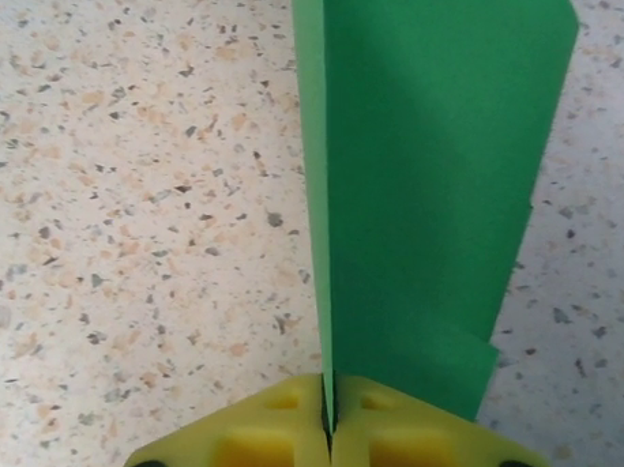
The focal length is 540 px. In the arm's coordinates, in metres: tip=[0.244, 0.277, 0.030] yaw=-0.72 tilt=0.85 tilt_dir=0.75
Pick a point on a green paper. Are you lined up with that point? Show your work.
Green paper: pixel (435, 37)
Where the gripper would land if it went straight down: (319, 407)
Offset right in the image ≈ 0.030 m
Offset up in the image ≈ 0.094 m
Image right, in the arm's axes = (cos(yaw), sin(yaw)) = (cos(-0.72), sin(-0.72)) = (0.752, -0.659)
Image up, in the arm's axes = (-sin(yaw), cos(yaw)) = (0.659, 0.752)
Move = offset right * image right + offset up * image up = 0.030 * (0.752, -0.659) + 0.094 * (0.659, 0.752) = (0.085, 0.051) m
New position = tip + move = (0.244, 0.277) + (0.085, 0.051) = (0.329, 0.328) m
Distance to move = sqrt(0.085^2 + 0.051^2) = 0.099 m
Lined up (within 0.02 m)? 0.099 >= 0.02, so no
